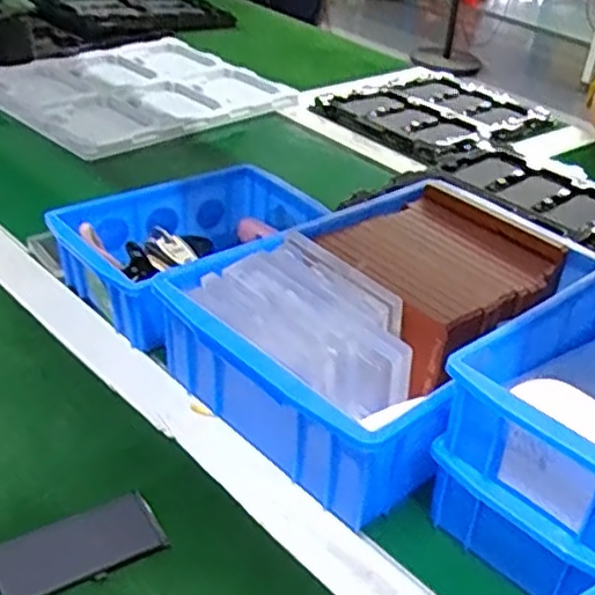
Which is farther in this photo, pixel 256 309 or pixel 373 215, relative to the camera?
pixel 373 215

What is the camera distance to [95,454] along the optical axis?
47.9 centimetres

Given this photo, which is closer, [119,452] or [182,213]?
[119,452]

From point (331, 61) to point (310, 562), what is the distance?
1086 millimetres

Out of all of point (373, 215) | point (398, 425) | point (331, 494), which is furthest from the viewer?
point (373, 215)

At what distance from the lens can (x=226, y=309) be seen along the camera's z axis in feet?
1.692

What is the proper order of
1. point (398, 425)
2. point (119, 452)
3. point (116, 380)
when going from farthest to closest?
point (116, 380) → point (119, 452) → point (398, 425)

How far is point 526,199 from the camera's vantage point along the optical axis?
817 mm

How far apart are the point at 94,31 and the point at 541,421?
1.131m

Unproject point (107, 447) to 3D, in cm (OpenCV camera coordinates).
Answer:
(-12.1, 9.6, 48.6)

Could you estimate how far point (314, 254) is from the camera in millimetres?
554

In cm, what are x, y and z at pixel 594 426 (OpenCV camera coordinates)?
(16.6, 7.2, 40.7)

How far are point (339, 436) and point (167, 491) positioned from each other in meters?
0.124

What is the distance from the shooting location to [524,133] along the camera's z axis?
3.342ft

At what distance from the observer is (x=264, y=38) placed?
4.427ft

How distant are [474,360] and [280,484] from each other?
149mm

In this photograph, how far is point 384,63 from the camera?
137.4 cm

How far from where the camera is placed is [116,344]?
0.586m

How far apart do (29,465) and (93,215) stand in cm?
24.1

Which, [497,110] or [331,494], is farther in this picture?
[497,110]

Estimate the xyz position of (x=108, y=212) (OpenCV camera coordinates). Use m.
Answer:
(-0.155, -0.069, 0.650)

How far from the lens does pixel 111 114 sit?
3.460 feet

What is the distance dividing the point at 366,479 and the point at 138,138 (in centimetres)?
63.3
